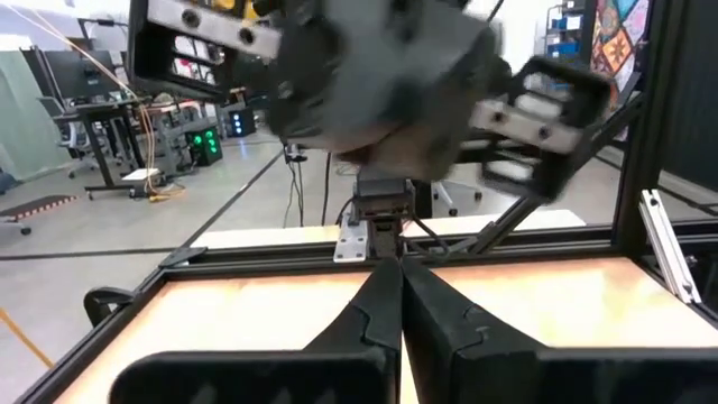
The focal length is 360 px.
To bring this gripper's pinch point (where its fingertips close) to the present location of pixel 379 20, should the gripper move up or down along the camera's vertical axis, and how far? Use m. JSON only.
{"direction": "up", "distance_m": 0.081}

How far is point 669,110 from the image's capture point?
0.457 m

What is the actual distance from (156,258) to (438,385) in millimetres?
2941

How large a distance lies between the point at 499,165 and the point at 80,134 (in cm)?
573.9

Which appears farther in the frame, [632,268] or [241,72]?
[632,268]

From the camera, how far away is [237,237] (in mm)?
713

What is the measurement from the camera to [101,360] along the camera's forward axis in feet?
1.440

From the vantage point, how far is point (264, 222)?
2.982 m

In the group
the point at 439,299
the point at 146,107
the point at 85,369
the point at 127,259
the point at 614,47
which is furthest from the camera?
the point at 146,107

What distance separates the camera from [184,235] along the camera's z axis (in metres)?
2.913

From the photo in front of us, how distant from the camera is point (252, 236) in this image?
0.711m

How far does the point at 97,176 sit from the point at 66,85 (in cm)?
126.3

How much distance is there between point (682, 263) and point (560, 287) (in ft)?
0.493

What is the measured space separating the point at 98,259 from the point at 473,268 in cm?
299.7

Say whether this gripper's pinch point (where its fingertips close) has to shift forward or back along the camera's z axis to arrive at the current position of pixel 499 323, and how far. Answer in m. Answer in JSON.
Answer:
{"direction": "back", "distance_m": 0.044}

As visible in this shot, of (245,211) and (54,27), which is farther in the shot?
(54,27)

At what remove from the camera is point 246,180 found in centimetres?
412.3

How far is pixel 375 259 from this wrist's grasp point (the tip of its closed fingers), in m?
0.461

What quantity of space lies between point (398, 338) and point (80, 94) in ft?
15.886

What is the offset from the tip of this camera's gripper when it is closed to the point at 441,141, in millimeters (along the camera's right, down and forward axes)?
(19, -42, 23)

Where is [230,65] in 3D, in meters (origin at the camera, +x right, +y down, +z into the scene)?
(-0.055, -0.058, 0.150)

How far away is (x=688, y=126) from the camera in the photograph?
2691 mm

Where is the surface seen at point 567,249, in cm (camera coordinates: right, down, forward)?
(30.8, 6.6, 54.2)

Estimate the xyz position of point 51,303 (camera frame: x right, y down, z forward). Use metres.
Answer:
(-1.880, 0.592, 2.171)

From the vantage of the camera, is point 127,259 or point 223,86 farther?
point 127,259

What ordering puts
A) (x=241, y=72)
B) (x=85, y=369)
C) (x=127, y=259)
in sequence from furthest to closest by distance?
(x=127, y=259)
(x=85, y=369)
(x=241, y=72)

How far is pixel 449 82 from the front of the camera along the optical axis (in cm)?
12.4
